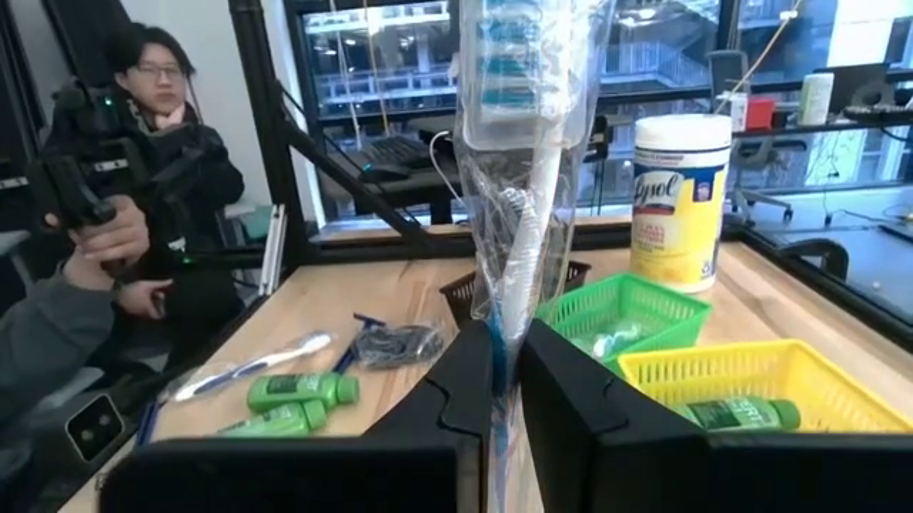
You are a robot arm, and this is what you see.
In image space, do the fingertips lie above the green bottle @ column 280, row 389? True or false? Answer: True.
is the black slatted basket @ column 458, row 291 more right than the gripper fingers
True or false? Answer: false
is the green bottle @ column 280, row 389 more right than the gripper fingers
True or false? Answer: false
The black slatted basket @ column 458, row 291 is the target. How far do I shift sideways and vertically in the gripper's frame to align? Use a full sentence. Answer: Aligning the claw with the black slatted basket @ column 458, row 291 in the end effector's frame takes 2.0 cm left and 17.7 cm down.
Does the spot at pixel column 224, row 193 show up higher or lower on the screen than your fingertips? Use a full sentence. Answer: In the picture, the spot at pixel column 224, row 193 appears higher than the fingertips.
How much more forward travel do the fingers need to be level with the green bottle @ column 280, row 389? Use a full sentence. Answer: Along the tool axis, the green bottle @ column 280, row 389 sits beyond the tool tip by 26.2 cm.
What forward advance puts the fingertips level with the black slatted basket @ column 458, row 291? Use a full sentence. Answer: The approach depth from the fingertips to the black slatted basket @ column 458, row 291 is about 40.9 cm.
